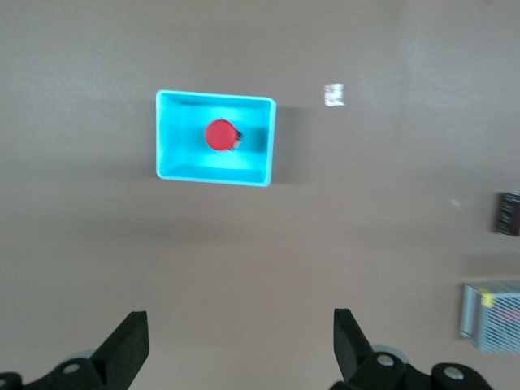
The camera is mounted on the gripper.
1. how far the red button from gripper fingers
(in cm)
26.0 cm
